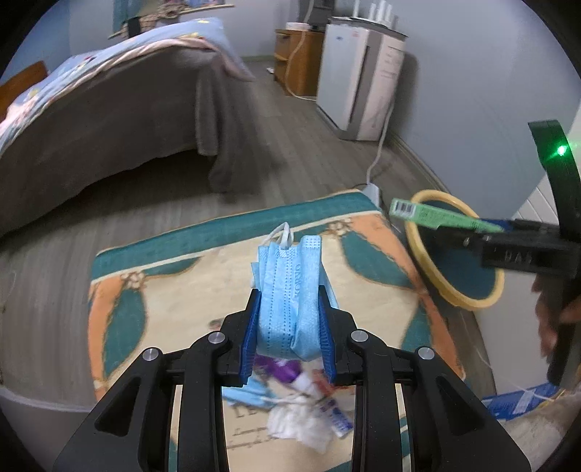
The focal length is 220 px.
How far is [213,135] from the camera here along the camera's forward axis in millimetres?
558

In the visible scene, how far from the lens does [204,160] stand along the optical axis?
2.652 feet

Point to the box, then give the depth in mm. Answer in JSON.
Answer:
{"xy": [429, 214], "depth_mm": 186}

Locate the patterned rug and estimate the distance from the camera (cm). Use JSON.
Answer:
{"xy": [182, 283], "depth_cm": 27.9}

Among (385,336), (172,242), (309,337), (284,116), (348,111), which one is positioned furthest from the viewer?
(284,116)

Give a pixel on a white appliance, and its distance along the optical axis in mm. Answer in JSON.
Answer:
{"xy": [363, 80], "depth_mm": 729}

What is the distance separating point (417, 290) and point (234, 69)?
71.9cm

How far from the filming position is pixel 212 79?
1.480 feet

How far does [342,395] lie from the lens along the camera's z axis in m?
0.20

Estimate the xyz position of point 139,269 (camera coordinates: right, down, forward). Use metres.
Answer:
(-0.224, 0.043, 0.275)

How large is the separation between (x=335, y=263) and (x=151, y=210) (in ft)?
2.10

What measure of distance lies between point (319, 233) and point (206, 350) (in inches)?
11.25

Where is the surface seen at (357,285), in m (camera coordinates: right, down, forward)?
(0.092, 0.063, 0.298)

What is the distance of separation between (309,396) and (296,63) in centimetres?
160.3

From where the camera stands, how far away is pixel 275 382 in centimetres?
22.2

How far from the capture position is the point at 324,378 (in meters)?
0.21

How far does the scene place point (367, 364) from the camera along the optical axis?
0.06m

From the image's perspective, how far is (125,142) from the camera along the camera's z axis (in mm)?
497

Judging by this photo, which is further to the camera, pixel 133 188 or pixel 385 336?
pixel 133 188

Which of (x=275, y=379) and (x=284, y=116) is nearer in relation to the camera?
(x=275, y=379)

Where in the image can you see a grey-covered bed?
(91, 120)
